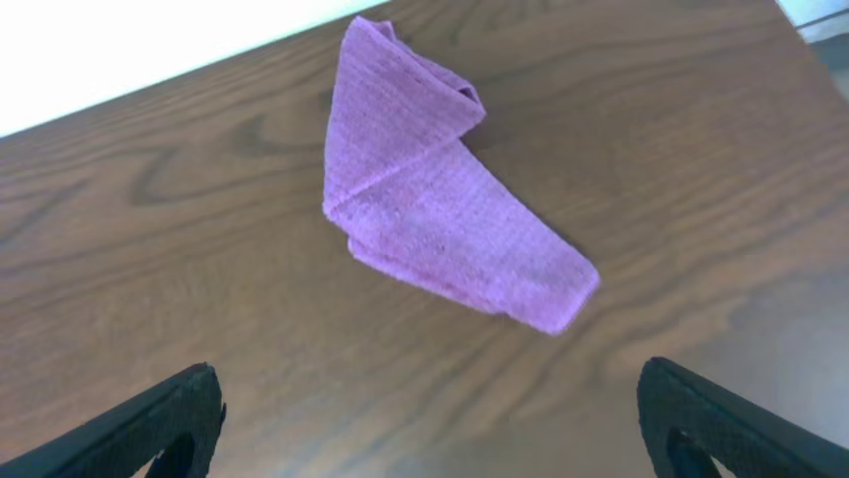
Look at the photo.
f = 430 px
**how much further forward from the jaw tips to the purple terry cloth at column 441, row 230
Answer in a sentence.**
Depth-wise, along the approach, the purple terry cloth lies in front of the fingers by 8.2 in.

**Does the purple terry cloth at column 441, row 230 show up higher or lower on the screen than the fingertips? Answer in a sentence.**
In the photo, the purple terry cloth at column 441, row 230 appears higher than the fingertips.

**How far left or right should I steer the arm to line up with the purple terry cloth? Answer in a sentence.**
The horizontal offset in the image from the tool tip to the purple terry cloth is 0.5 in right.

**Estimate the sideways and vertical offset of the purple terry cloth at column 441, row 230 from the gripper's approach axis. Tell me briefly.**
It's 0.5 in right and 2.0 in down.

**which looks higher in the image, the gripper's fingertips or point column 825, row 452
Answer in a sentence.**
The gripper's fingertips are higher in the image.

